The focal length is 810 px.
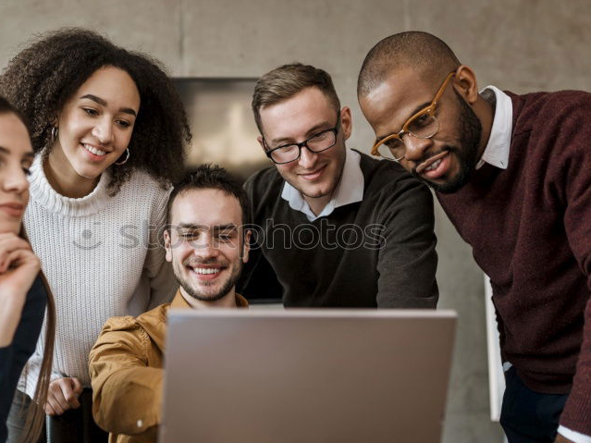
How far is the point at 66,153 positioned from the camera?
2251 mm

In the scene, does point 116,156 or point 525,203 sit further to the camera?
point 116,156

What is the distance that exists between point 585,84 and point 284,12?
1595 millimetres

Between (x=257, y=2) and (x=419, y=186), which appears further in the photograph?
(x=257, y=2)

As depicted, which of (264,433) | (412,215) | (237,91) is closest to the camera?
(264,433)

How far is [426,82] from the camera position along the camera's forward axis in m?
1.81

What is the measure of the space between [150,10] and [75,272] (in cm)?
193

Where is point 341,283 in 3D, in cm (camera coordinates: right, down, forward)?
(13, 17, 229)

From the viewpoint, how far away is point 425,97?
1.80 meters

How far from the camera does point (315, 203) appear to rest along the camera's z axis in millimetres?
2301

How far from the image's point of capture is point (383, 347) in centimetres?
103

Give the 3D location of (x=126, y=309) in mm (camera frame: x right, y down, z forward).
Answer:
(-496, 258, 2329)

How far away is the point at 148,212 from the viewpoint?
232 centimetres

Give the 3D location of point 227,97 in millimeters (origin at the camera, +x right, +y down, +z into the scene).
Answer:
(-317, -580, 3774)

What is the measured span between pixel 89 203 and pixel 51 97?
33 centimetres

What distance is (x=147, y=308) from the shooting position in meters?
2.42

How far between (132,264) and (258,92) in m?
0.60

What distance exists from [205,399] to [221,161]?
9.26 feet

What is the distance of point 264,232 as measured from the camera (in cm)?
237

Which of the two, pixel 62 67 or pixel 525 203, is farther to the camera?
pixel 62 67

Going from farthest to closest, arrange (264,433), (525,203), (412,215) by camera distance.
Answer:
(412,215)
(525,203)
(264,433)

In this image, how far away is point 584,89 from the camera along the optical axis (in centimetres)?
430

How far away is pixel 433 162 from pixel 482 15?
2.57m
